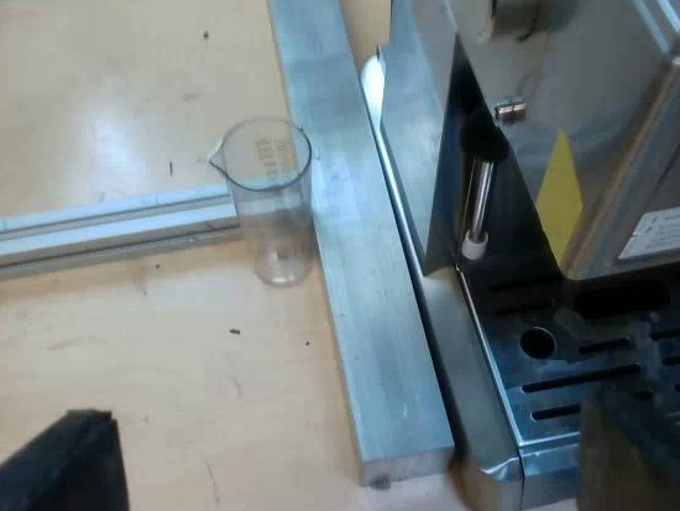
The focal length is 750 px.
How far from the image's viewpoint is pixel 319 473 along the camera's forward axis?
1.445 ft

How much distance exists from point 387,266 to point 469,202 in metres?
0.08

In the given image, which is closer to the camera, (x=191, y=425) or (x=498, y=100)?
(x=498, y=100)

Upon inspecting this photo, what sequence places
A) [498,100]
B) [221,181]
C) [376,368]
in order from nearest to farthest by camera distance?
[498,100] < [376,368] < [221,181]

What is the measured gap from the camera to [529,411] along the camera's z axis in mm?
398

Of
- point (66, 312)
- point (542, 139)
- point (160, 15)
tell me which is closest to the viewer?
point (542, 139)

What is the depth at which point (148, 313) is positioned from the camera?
50.0cm

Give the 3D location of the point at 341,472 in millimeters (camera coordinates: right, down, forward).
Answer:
(1, 129, 441)

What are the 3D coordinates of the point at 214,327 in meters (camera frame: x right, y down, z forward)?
(-0.083, 0.047, 0.493)

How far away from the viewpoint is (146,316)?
0.50m

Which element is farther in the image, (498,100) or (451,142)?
(451,142)

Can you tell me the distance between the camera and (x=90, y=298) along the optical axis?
0.51 m

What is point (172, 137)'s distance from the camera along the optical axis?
578 mm

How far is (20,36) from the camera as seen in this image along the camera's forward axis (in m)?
0.64

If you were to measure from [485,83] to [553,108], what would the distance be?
56 mm

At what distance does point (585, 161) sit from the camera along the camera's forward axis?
21.8 cm

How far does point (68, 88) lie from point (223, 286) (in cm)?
22.7

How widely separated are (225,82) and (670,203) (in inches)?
17.80

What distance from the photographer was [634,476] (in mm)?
100

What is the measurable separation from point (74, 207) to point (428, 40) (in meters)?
0.28

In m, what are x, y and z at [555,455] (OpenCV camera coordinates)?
(0.112, 0.104, 0.387)

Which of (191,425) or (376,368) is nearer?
(376,368)

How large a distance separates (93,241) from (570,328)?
308mm
